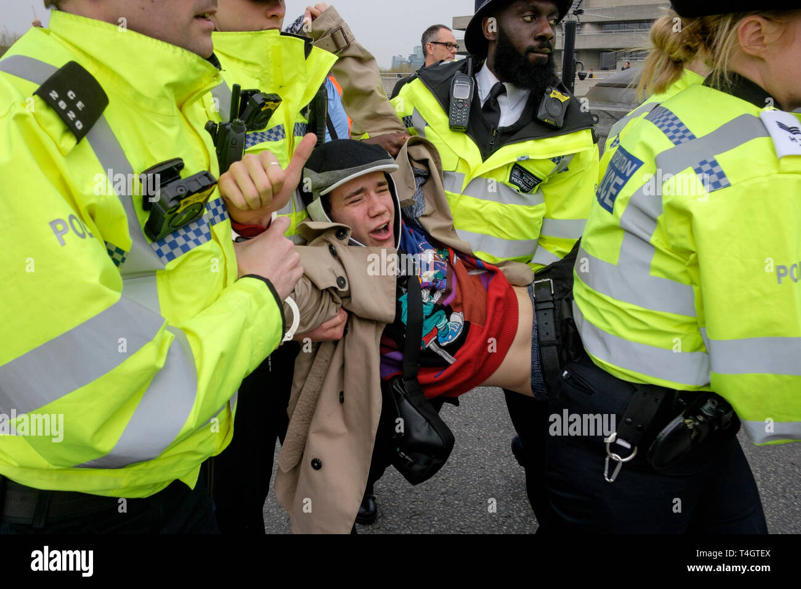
What is the length of the belt clip ring at its widest or tallest, whichever is longer?
Options: 0.19 m | 0.10 m
Answer: 0.10 m
0.09 m of clearance, enough for the grey helmet on head?
Options: No | Yes
Answer: No
How wide is the belt clip ring from the gripper's point of view?
Options: 0.05 m | 0.03 m
Answer: 0.05 m
what length is the handheld police radio near (229, 135)
Options: 0.08 m | 0.17 m
Answer: 0.17 m
